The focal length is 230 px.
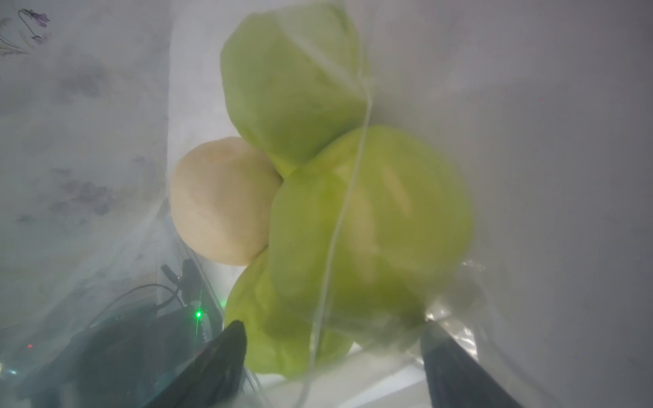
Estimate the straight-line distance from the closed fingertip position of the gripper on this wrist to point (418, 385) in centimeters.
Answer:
6.2

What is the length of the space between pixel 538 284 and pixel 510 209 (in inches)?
1.01

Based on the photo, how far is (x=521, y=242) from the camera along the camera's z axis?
83 millimetres

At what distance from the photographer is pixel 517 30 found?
3.09 inches

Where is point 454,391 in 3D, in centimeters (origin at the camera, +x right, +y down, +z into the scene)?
(3.9, 5.4, 7.0)

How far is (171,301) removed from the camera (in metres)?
0.341

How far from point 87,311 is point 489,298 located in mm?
767

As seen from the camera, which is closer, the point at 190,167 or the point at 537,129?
the point at 537,129

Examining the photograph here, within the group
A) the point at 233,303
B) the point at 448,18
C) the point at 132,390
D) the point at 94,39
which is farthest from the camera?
the point at 94,39

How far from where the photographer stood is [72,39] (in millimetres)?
332

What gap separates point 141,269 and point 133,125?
333mm

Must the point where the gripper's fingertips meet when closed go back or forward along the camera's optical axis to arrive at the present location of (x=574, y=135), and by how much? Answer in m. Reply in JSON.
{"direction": "back", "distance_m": 0.023}

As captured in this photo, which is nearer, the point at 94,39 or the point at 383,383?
the point at 383,383

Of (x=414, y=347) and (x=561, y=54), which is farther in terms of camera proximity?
(x=414, y=347)

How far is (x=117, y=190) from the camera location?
45.4cm

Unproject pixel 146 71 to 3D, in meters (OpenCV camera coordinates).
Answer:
(-0.318, -0.215, 0.401)

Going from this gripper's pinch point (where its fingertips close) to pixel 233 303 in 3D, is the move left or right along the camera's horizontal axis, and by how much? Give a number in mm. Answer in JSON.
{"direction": "left", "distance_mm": 52}

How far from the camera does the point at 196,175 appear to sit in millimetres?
136

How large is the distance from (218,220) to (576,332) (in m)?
0.160

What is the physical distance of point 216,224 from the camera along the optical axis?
0.439 ft

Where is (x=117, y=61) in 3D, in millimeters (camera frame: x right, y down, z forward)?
(-343, -214, 372)

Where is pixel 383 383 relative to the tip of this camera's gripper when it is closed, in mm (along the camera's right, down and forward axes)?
(31, 46, 36)

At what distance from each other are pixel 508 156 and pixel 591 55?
0.032m

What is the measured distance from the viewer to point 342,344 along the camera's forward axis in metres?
0.108

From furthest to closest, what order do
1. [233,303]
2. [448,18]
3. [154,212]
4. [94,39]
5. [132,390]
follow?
1. [154,212]
2. [94,39]
3. [132,390]
4. [233,303]
5. [448,18]

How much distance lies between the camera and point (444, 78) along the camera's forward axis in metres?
0.095

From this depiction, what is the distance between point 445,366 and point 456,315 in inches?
1.27
